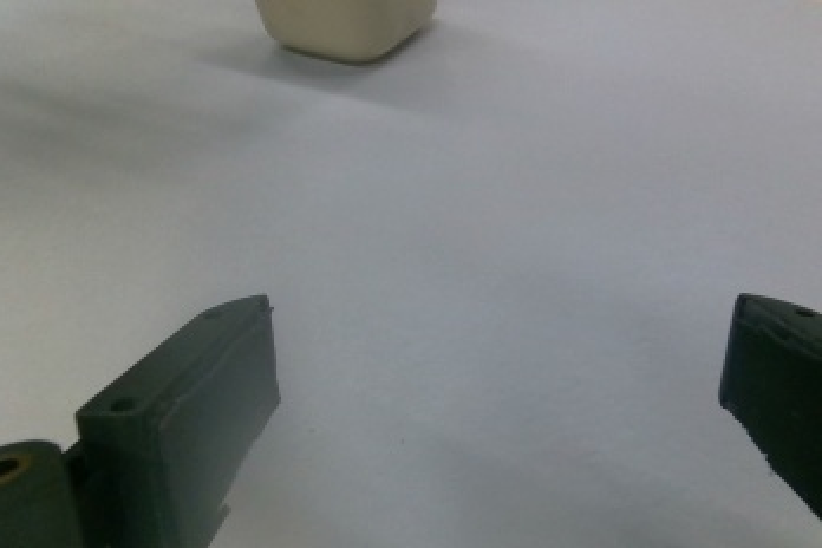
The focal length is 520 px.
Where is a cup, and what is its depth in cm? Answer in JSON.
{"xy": [348, 27], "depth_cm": 25.1}
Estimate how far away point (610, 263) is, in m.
0.174
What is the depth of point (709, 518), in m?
0.120
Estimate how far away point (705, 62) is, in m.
0.264
